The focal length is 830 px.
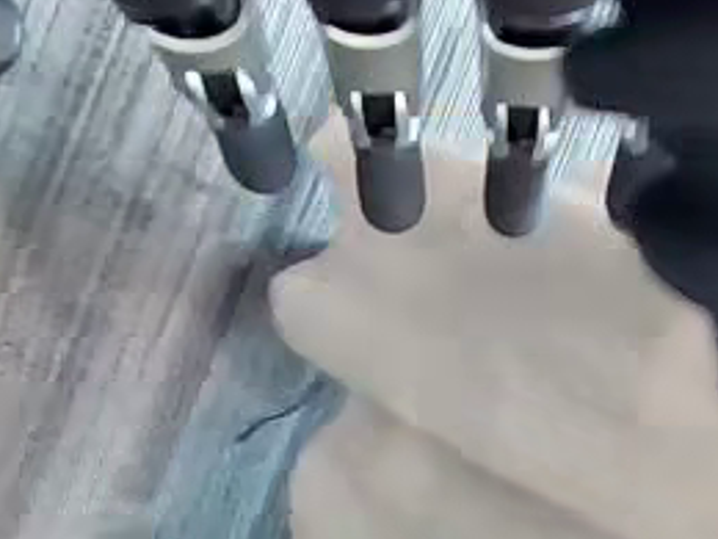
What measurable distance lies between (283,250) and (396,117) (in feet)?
1.540

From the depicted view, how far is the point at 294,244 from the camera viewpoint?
2.092 ft

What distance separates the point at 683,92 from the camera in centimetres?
5.9

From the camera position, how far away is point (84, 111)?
23.34 inches

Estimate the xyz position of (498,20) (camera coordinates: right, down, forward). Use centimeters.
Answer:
(2.3, -4.0, 13.4)

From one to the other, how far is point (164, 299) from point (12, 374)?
108mm

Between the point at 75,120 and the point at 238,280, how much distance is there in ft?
0.488

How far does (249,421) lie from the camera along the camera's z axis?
64.6 cm

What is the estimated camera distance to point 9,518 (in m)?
0.613

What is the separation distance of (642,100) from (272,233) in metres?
0.576

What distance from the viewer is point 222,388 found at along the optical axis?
638 mm

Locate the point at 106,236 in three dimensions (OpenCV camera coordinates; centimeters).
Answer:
(-16.8, -2.1, 60.5)

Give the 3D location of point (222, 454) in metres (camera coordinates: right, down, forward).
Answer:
(-0.100, 0.141, 0.644)

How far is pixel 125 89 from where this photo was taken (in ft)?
1.955

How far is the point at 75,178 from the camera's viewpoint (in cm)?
59.6

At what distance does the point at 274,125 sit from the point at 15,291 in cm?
47.8

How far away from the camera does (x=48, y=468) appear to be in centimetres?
61.5
